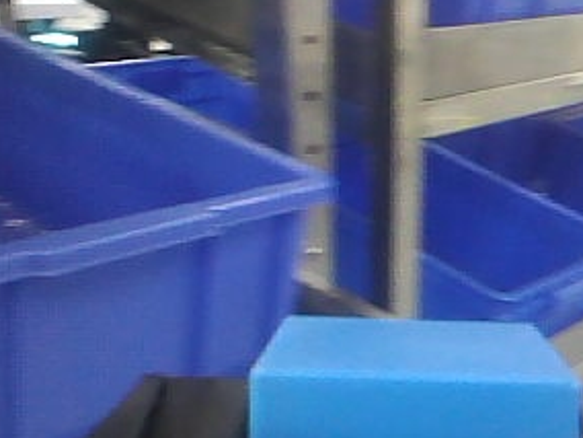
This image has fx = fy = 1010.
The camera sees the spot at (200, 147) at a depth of 86 cm.
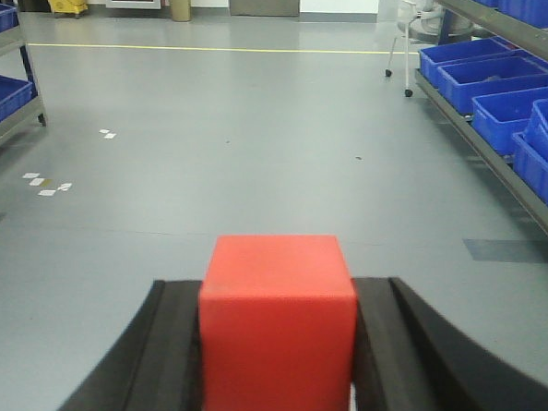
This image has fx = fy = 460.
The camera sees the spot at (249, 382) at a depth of 10 cm.
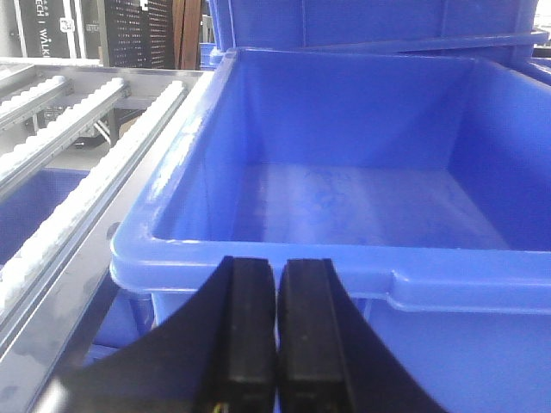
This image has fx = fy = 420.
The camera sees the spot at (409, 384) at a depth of 7 cm.
